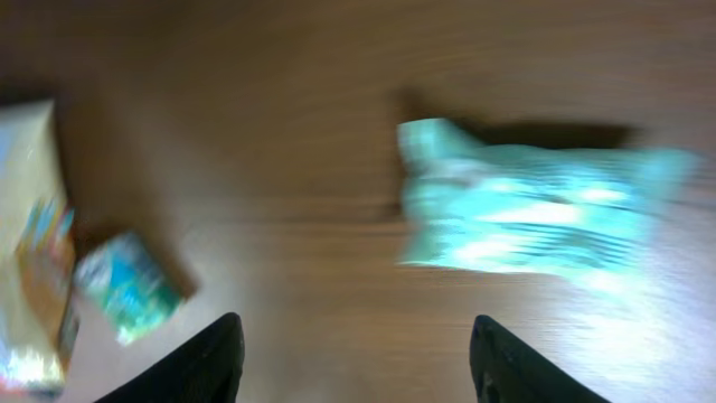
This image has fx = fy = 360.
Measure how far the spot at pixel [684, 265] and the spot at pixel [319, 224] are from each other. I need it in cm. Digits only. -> 22.1
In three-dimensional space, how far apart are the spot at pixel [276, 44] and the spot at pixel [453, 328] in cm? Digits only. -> 22.4
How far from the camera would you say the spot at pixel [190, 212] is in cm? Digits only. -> 27.9
